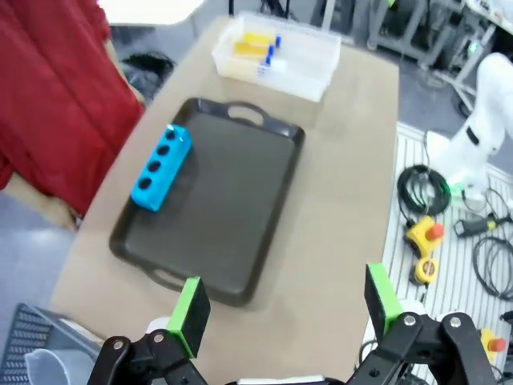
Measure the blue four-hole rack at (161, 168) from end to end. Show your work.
Real span ≈ 17.9 cm
Edges: (141, 207), (183, 126)
Span in the image = sqrt((183 - 141)^2 + (207 - 126)^2) = 91 px
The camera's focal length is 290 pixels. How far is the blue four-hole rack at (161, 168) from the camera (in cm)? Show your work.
Depth = focal length * real span / span in the image = 290 * 17.9 / 91 = 57.0 cm
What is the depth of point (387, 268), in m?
0.67
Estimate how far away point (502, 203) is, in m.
0.74
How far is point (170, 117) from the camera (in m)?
0.65
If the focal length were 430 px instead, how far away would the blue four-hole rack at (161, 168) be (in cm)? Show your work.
Depth = focal length * real span / span in the image = 430 * 17.9 / 91 = 84.6 cm
